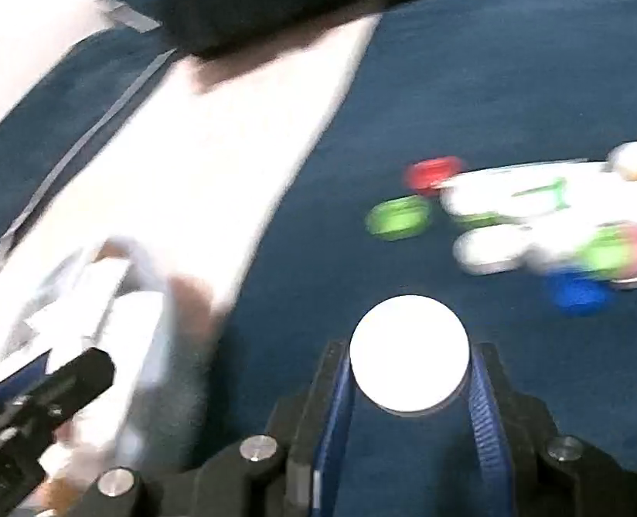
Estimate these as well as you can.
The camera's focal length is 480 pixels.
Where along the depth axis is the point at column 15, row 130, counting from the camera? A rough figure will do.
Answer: 28 in.
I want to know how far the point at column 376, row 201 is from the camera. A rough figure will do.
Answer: 13 in.
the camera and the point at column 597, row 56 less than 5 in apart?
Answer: No.
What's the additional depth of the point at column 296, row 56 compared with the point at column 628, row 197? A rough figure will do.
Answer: 14 in.
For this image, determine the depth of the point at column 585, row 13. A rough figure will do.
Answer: 14 in.
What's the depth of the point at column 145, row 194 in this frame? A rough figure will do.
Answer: 21 in.
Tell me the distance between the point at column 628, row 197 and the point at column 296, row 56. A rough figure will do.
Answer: 18 in.
